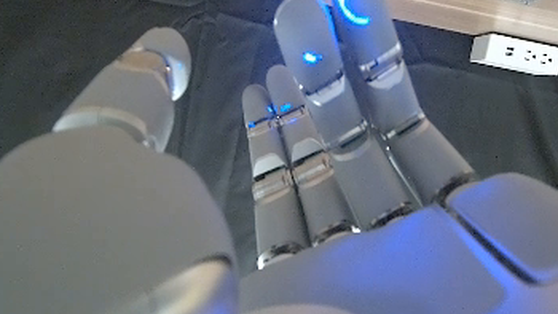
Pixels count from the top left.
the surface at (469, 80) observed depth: 0.642 m
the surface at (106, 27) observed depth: 0.709 m
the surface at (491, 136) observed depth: 0.652 m
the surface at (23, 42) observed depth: 0.735 m
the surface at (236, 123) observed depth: 0.708 m
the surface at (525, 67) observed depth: 0.580 m
